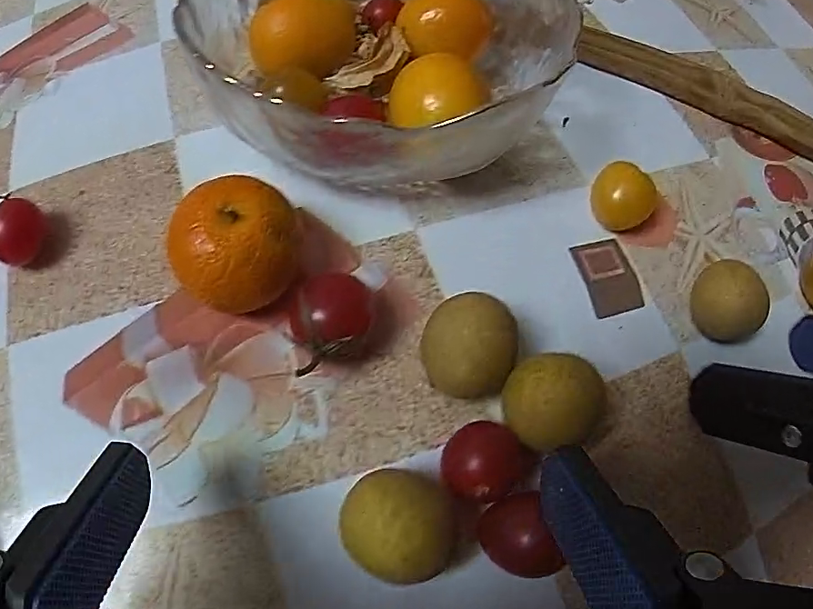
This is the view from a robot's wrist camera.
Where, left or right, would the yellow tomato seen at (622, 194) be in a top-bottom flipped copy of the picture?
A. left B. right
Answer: B. right
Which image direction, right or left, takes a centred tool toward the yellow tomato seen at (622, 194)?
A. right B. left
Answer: A. right
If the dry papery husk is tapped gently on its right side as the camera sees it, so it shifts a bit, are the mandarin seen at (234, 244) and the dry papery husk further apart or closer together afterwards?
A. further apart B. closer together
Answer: B. closer together
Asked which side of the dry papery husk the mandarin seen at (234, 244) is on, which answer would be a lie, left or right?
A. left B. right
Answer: B. right
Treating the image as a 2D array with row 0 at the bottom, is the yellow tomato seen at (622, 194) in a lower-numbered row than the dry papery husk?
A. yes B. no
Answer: A. yes
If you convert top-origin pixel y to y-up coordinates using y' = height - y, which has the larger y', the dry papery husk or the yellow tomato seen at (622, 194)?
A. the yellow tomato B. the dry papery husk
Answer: B. the dry papery husk
